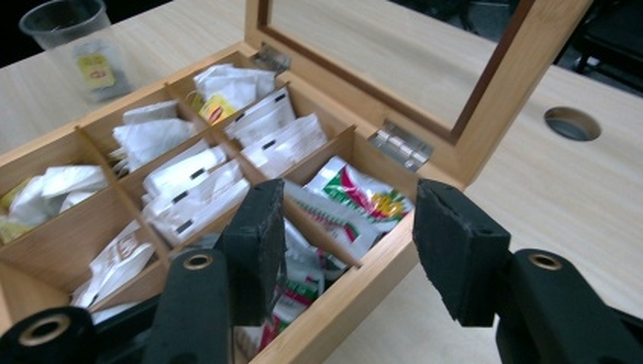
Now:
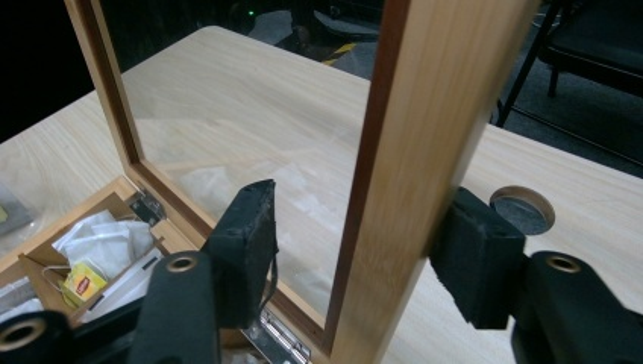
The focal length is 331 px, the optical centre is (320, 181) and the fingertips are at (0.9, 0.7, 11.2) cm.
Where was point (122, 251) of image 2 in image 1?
[250, 91]
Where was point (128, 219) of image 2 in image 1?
[253, 68]
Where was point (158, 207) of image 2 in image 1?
[281, 63]
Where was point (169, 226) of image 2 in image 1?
[294, 76]
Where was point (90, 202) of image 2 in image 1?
[218, 55]
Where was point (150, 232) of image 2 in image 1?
[276, 79]
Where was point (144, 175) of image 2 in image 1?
[271, 34]
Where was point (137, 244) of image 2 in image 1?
[260, 90]
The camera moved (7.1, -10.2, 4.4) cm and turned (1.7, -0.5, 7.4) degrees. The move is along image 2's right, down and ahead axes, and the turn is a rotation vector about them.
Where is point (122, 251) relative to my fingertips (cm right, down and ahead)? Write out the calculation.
Same point in image 1: (250, 91)
Lens distortion: small
With the camera's turn undone = (250, 91) rotated by (-1.7, 0.5, -7.4) degrees = (243, 111)
Shift in y = 111 - 251 = -140 px
Pixels from centre = 111 - 181 = -70 px
Depth = (focal length * move down - pixels from centre * move ahead) / shift = (331 * (-10.2) - (-70) * 4.4) / (-140) = (-3376.2 - (-308)) / (-140) = -3068.2 / (-140) = 21.9 cm
Right of the camera: about -13.3 cm
Down from the camera: about 4.7 cm
Offset = (right, down, depth) - fingertips = (-13.3, 4.7, 21.9) - (0.9, 0.7, 11.2) = (-14.2, 4.0, 10.7) cm
Is that point where the fingertips would close? no
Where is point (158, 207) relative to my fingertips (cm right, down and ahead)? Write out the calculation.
Same point in image 1: (281, 63)
Lens distortion: small
With the camera's turn undone = (281, 63) rotated by (-1.7, 0.5, -7.4) degrees = (270, 80)
Shift in y = 80 - 207 = -127 px
Pixels from centre = 80 - 181 = -101 px
Depth = (focal length * move down - pixels from centre * move ahead) / shift = (331 * (-10.2) - (-101) * 4.4) / (-127) = (-3376.2 - (-444.4)) / (-127) = -2931.8 / (-127) = 23.1 cm
Right of the camera = (x - centre x) * depth / focal length = (158 - 320) * 23.1 / 331 = -11.3 cm
Down from the camera = (y - centre y) * depth / focal length = (207 - 181) * 23.1 / 331 = 1.8 cm
Offset = (right, down, depth) - fingertips = (-11.3, 1.8, 23.1) - (0.9, 0.7, 11.2) = (-12.2, 1.1, 11.9) cm
Is that point where the fingertips would close? no
